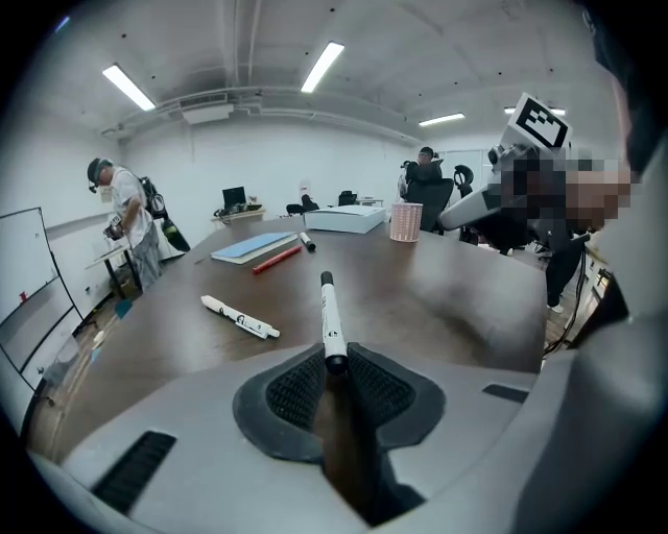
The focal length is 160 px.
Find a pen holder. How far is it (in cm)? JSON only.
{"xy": [404, 225], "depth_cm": 39.2}
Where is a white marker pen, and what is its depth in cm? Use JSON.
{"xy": [332, 334], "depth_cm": 11.9}
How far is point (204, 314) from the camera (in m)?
0.17
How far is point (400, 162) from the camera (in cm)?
448.1
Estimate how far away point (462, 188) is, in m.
0.97
